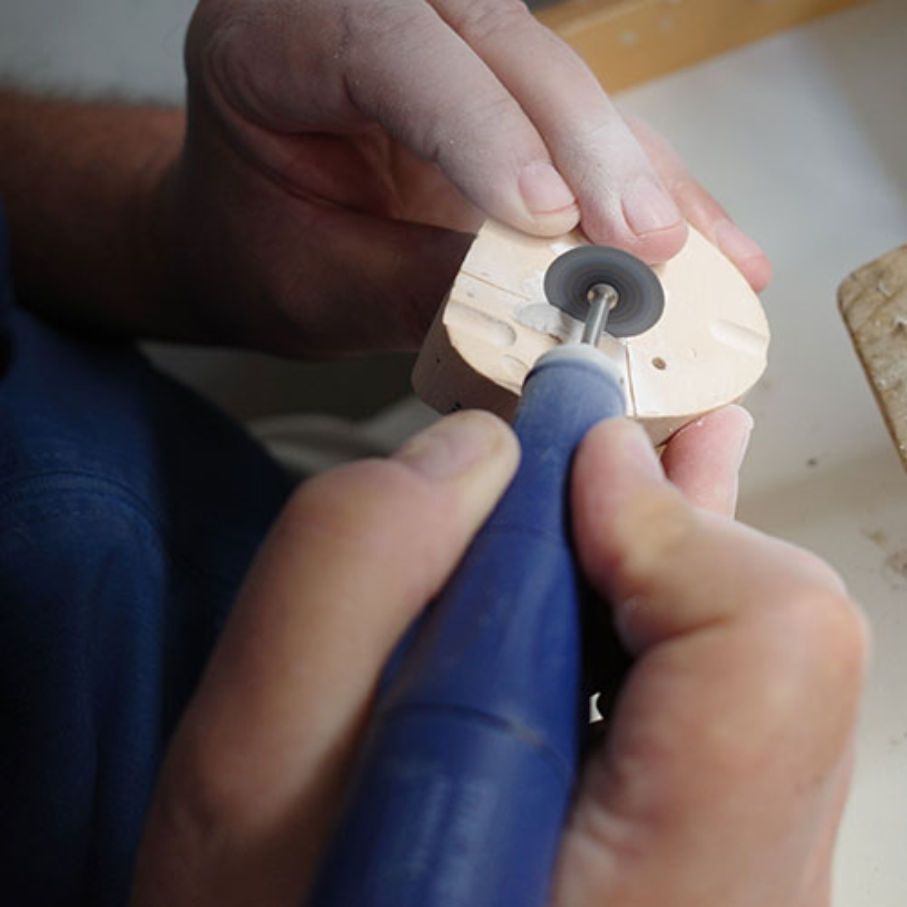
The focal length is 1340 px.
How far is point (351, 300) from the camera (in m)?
0.328
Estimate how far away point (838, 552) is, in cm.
30.1
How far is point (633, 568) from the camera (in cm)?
20.9
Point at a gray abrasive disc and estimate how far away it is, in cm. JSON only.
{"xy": [617, 276], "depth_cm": 25.8}
